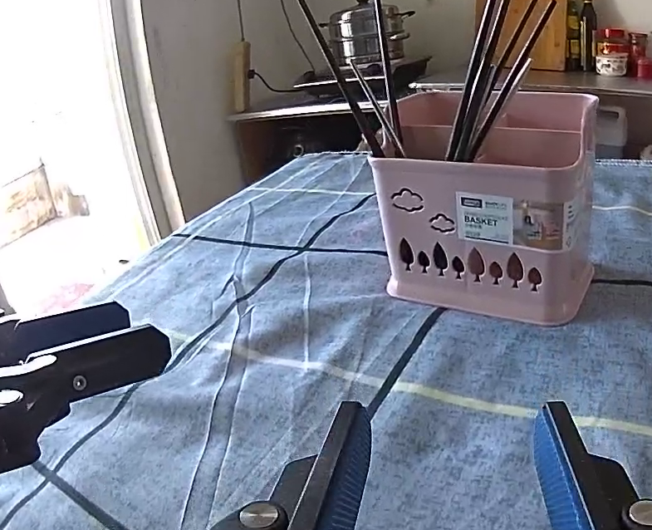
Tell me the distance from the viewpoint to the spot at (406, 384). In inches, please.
11.4 inches
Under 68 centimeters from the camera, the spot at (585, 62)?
nope
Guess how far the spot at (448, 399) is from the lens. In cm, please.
26.9 centimeters
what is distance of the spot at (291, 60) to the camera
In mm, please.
1799 millimeters
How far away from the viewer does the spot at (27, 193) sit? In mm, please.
3584 millimeters
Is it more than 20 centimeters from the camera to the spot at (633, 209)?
yep
